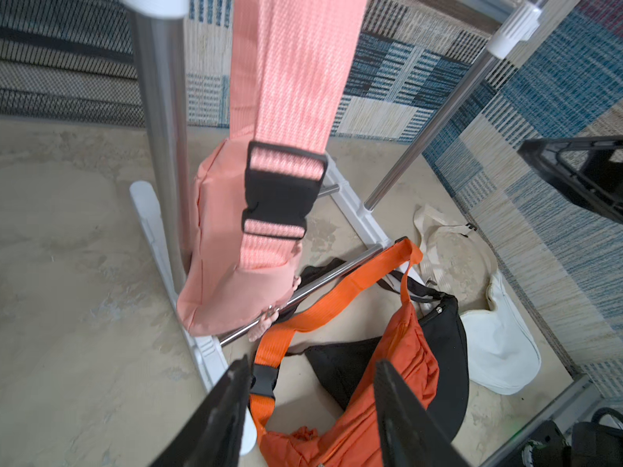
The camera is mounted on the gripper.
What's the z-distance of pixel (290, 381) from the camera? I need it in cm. 38.9 centimetres
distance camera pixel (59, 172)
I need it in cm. 42.1 centimetres
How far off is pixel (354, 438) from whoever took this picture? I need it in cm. 29.7 centimetres
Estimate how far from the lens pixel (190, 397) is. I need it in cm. 33.9 centimetres
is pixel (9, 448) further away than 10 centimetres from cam Yep
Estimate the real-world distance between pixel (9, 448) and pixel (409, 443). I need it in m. 0.414 metres
